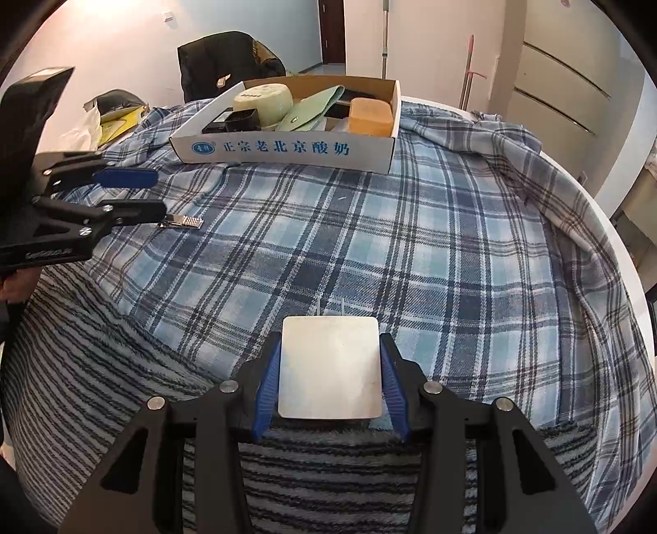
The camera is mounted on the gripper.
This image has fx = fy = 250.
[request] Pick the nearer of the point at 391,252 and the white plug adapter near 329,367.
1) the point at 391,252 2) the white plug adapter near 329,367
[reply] 2)
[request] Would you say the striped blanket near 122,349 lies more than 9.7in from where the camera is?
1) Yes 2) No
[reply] 2)
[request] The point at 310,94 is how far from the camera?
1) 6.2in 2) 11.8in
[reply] 2)
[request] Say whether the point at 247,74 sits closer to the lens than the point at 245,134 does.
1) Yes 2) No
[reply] 2)
